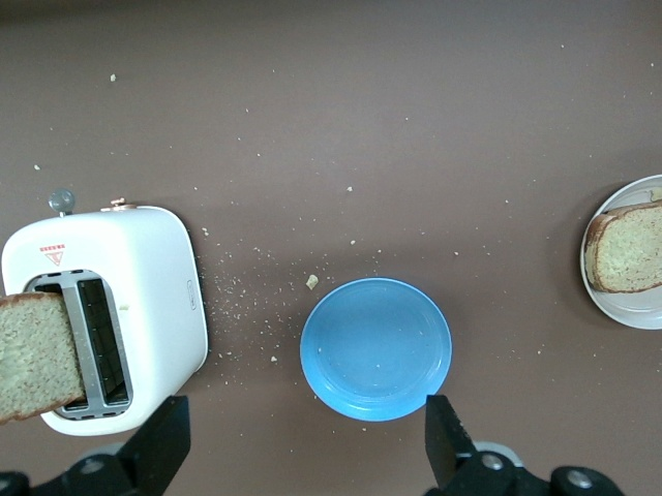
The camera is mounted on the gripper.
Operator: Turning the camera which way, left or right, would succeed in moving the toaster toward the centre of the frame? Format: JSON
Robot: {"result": "left"}
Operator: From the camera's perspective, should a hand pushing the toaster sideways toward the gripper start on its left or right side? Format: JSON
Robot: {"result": "left"}
